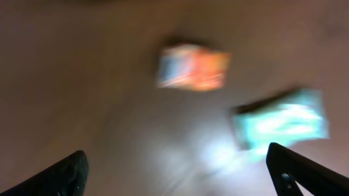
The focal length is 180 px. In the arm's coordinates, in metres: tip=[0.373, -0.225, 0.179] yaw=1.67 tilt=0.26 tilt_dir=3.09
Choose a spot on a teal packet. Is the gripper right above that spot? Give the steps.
Teal packet: pixel (281, 120)
Spot straight below the gripper: (168, 99)
Error right in the picture ≈ 0.182 m
Error up in the picture ≈ -0.035 m
Picture right, in the arm's axes = (cos(yaw), sin(yaw)) = (cos(1.67), sin(1.67)) = (-0.099, 0.995)
Picture up, in the arm's axes = (-sin(yaw), cos(yaw)) = (-0.995, -0.099)
Move = error right × picture right + error up × picture up = 0.182 × (-0.099, 0.995) + (-0.035) × (-0.995, -0.099) = (0.017, 0.185) m
New position = tip + move = (0.373, -0.225) + (0.017, 0.185) = (0.390, -0.040) m
Distance to move = √(0.017² + 0.185²) = 0.186 m
Lined up (within 0.02 m)? 0.186 ≥ 0.02, so no
